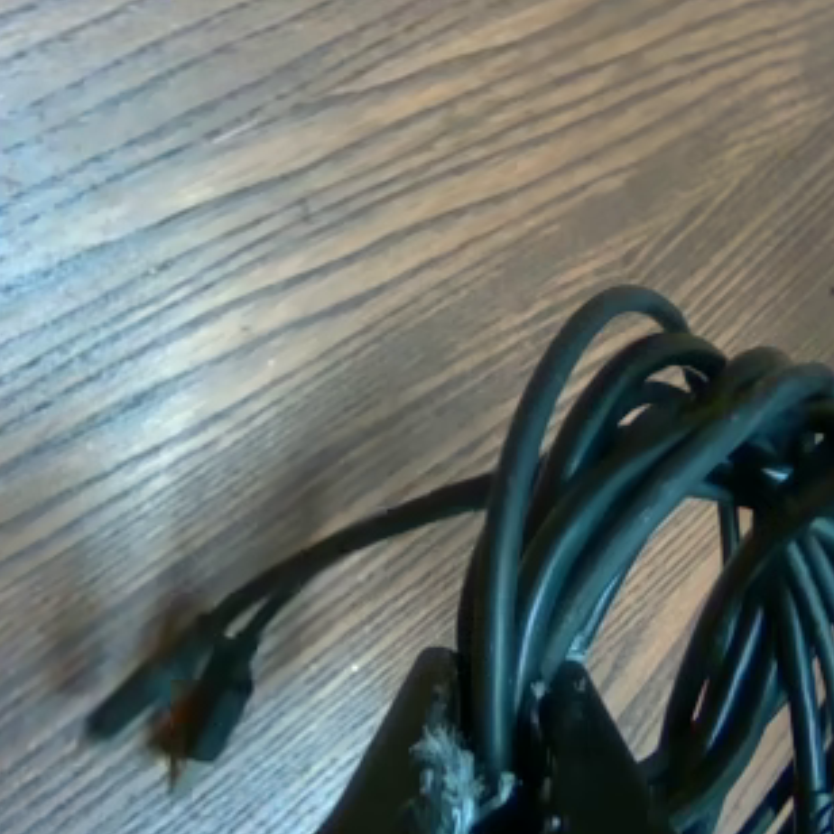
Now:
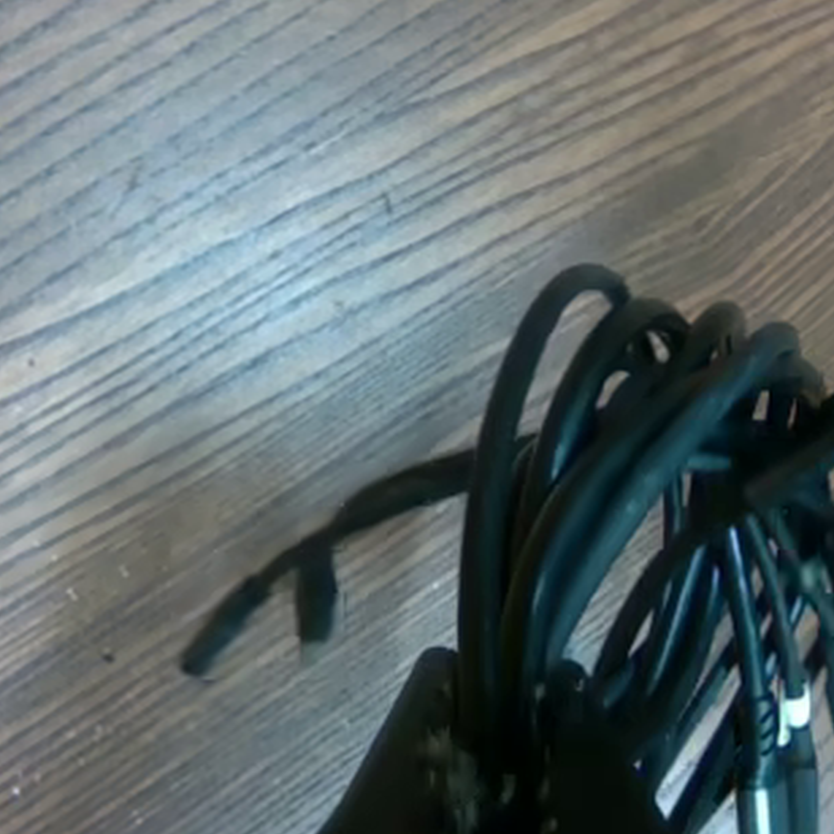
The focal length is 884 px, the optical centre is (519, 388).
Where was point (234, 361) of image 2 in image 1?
[111, 397]
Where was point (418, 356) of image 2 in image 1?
[338, 394]
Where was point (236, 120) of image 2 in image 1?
[121, 92]
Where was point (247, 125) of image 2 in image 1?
[135, 100]
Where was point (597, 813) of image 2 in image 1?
on the gripper
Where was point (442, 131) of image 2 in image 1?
[369, 132]
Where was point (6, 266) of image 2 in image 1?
out of view
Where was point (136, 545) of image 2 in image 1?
out of view
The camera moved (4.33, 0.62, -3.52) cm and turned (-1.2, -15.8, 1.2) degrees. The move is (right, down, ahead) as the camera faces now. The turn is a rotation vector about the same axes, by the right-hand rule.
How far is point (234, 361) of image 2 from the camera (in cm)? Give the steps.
Same point in image 1: (111, 397)
Lens distortion: small
Without the rotation = (111, 397) rotated by (1.2, 15.8, -1.2) degrees = (379, 384)
Shift in x = 379 - 234 = 145 px
Pixels from centre = 379 - 519 = -140 px
Depth = (focal length * move right - pixels from centre * move ahead) / shift = (884 * 4.33 - (-140) * (-3.52)) / 145 = (3827.72 - 492.8) / 145 = 3334.92 / 145 = 23.0 cm
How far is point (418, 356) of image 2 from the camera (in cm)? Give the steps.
Same point in image 1: (338, 394)
Lens distortion: small
Without the rotation = (338, 394) rotated by (1.2, 15.8, -1.2) degrees = (584, 377)
Shift in x = 584 - 418 = 166 px
Pixels from centre = 584 - 519 = 65 px
Depth = (focal length * move right - pixels from centre * move ahead) / shift = (884 * 4.33 - 65 * (-3.52)) / 166 = (3827.72 - (-228.8)) / 166 = 4056.52 / 166 = 24.4 cm
